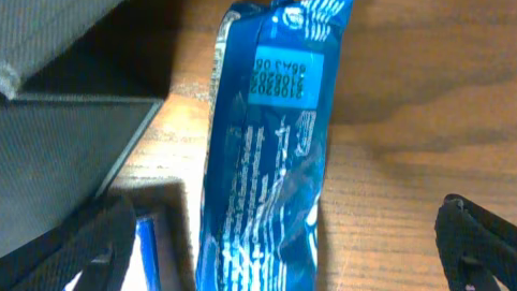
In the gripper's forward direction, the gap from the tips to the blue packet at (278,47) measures three centimetres.
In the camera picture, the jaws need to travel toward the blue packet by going up.
